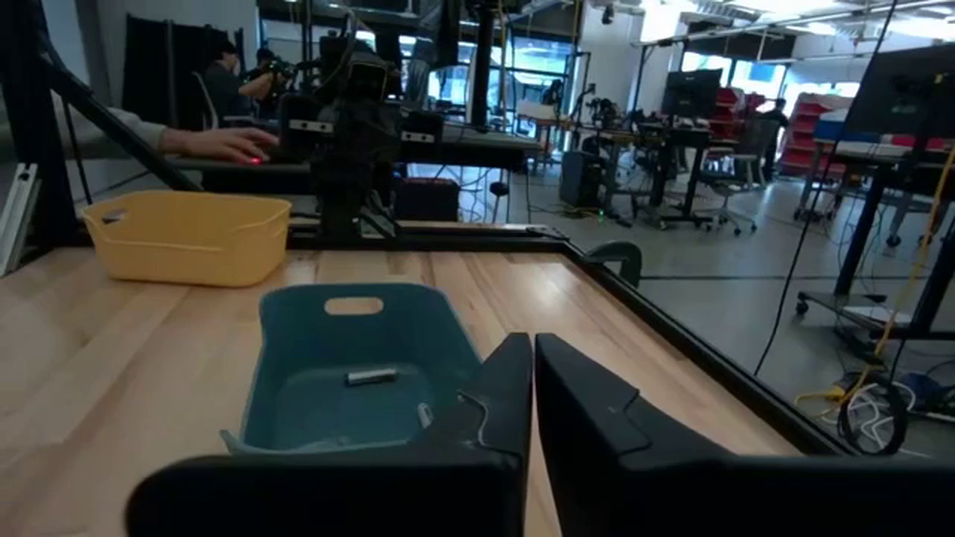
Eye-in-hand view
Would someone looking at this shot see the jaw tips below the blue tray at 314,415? No.
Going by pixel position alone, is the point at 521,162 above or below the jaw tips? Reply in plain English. In the 2D image, the point at 521,162 is above the jaw tips.
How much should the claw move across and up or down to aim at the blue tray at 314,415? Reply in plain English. Move 5.4 inches to the left and 6.8 inches down to align with the blue tray at 314,415.
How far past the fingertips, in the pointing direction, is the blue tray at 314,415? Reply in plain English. The blue tray at 314,415 is 8.0 inches ahead.
